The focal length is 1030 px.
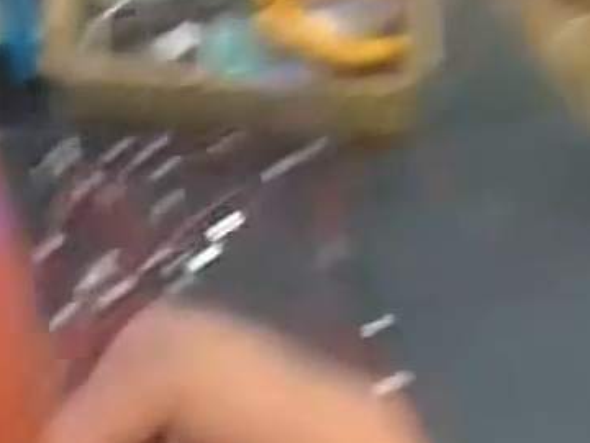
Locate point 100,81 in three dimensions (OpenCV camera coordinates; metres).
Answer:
(-0.090, -0.065, 0.469)

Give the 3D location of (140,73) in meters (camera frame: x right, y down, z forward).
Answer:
(-0.072, -0.069, 0.473)

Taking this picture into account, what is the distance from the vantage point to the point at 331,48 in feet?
1.550

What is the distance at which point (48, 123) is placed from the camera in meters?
0.460

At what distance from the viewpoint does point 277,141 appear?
18.73 inches

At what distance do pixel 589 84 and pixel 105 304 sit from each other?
1.971ft

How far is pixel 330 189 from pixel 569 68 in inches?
20.25

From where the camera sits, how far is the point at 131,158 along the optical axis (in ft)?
1.542

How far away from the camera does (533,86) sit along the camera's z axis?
92.5 centimetres

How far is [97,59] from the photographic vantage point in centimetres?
47.0

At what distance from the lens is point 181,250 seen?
1.487ft

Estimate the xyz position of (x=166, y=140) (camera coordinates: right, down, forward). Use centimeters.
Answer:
(-6.0, -3.8, 47.4)

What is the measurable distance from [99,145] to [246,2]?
0.316 ft

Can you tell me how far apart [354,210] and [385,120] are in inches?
1.67

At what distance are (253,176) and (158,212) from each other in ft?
0.156

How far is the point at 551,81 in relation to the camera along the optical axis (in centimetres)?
92.7

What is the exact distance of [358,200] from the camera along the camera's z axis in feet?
1.553

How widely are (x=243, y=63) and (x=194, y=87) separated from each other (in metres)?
0.025
